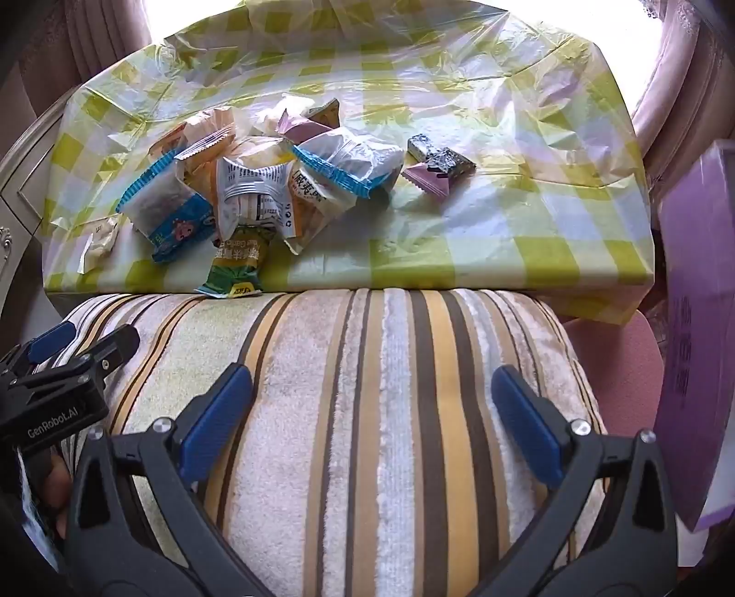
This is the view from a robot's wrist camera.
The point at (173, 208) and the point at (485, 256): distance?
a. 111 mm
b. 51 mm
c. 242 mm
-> c
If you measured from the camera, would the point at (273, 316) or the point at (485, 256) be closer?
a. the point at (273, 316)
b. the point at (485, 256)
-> a
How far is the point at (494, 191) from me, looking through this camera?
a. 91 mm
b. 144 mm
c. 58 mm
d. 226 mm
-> d
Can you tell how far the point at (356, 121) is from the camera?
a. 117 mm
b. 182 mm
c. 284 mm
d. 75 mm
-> c
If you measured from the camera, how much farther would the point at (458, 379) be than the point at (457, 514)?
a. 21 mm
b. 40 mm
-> b
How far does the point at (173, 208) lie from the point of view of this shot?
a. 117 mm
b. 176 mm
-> b
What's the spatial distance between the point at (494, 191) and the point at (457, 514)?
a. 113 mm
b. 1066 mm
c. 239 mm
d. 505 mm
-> c
